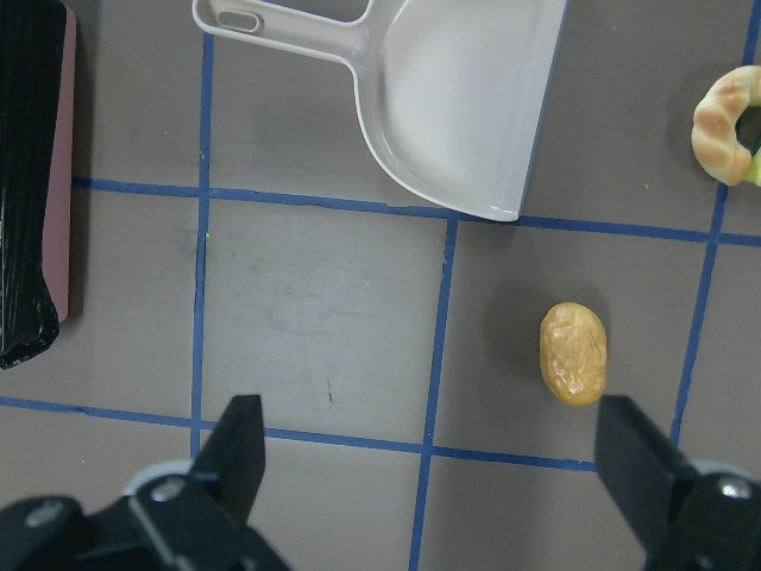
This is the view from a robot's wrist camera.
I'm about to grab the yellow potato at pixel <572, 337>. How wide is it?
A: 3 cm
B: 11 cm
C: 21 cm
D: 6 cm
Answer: D
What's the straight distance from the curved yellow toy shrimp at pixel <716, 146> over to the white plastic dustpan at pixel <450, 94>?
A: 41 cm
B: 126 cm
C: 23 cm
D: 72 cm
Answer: C
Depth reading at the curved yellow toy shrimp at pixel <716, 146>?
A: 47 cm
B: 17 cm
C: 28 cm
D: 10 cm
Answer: A
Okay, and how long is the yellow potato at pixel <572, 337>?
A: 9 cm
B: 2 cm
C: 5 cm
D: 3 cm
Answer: A
